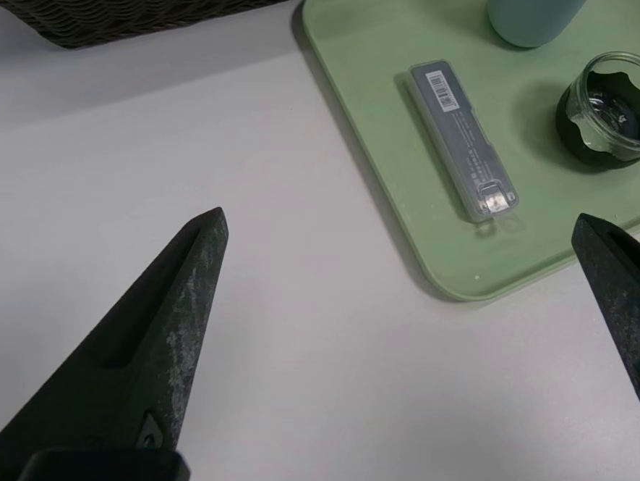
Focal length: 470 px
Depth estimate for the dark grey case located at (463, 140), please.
0.319 meters
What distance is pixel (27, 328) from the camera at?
0.282 meters
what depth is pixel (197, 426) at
0.269 meters
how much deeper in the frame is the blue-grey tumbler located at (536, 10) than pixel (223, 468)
0.062 meters
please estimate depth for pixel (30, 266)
0.294 meters
